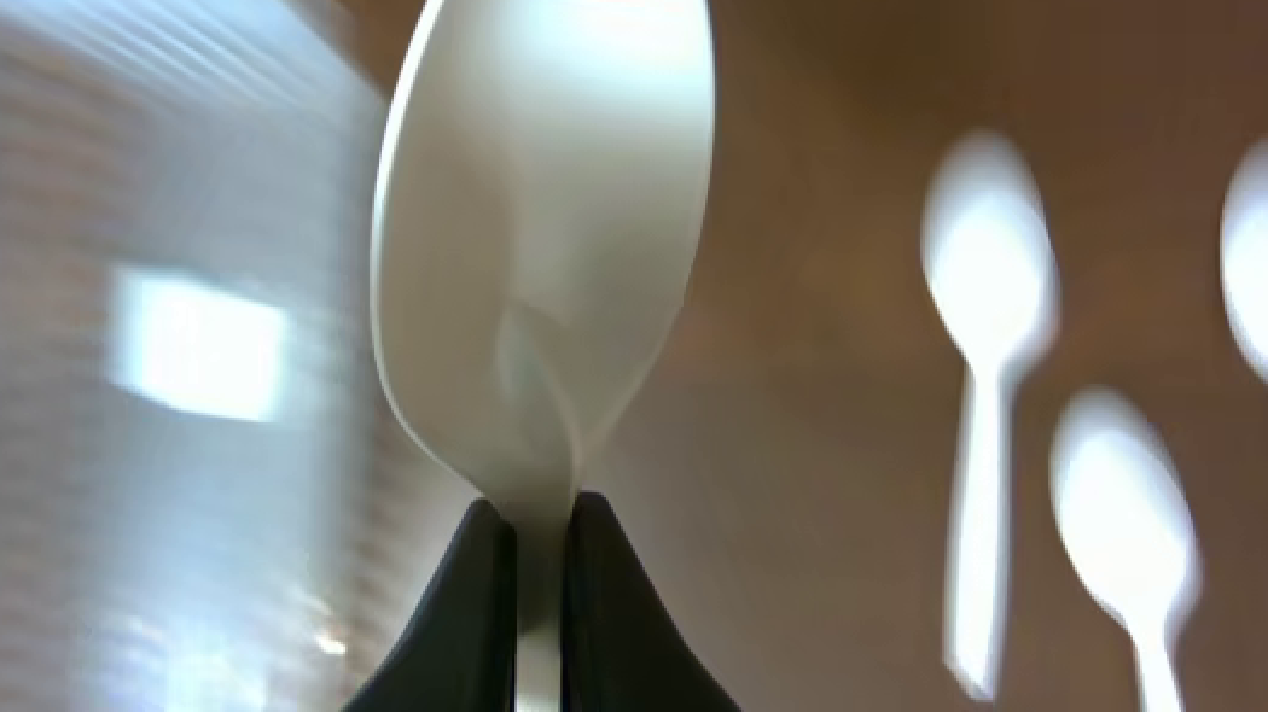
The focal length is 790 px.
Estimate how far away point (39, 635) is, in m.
0.30
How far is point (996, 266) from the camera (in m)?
0.25
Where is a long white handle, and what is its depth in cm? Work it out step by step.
Position in the image: (981, 474)
Edge pixels: (951, 534), (1009, 537)
Size in pixels = sqrt((1009 - 951)^2 + (537 - 534)^2) = 58 px
Actual size: about 1.8 cm
Depth = focal length * actual size / size in pixels = 790 * 1.8 / 58 = 24.5 cm
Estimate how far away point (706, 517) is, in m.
0.26
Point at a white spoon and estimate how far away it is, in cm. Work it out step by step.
Position in the image: (1121, 515)
Edge pixels: (1079, 393), (1173, 664)
Size in pixels = sqrt((1173 - 1079)^2 + (664 - 393)^2) = 287 px
Actual size: about 8.7 cm
Depth = focal length * actual size / size in pixels = 790 * 8.7 / 287 = 23.9 cm
